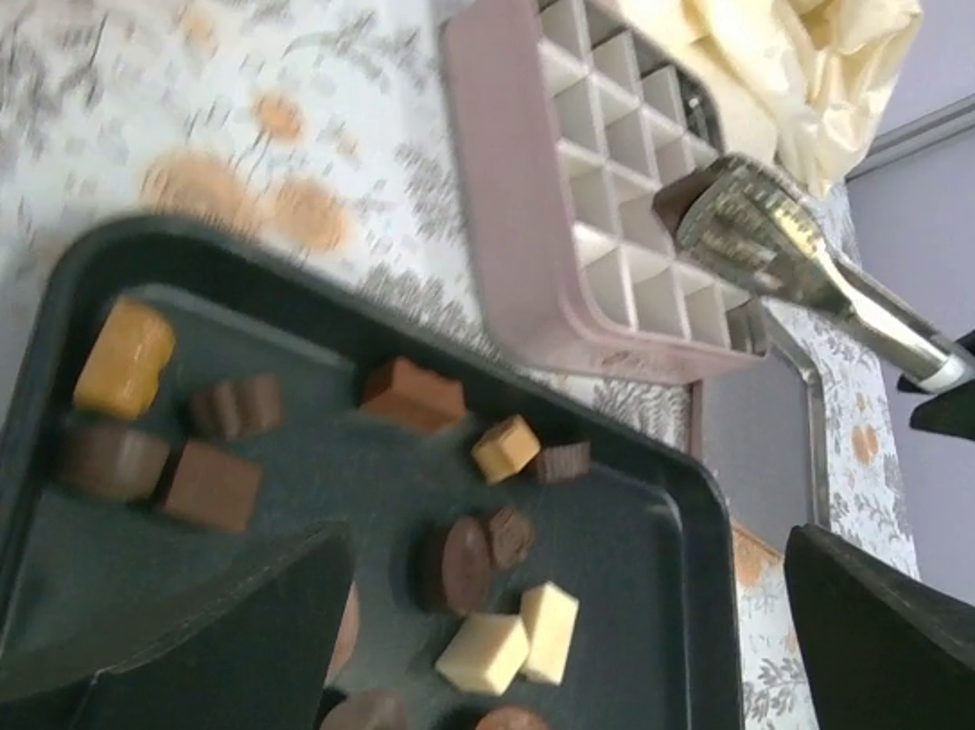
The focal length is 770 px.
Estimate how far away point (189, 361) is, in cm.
24.0
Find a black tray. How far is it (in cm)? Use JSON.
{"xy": [70, 556], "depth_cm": 20.2}
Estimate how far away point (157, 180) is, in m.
0.245
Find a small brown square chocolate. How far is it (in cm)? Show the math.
Location: (209, 497)
Endpoints: (171, 473), (253, 505)
Apparent size = sqrt((253 - 171)^2 + (505 - 473)^2) = 88 px
Real size: about 2.4 cm
Distance = focal length * real size / apparent size = 770 * 2.4 / 88 = 21.0 cm
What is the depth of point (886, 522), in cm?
73.6
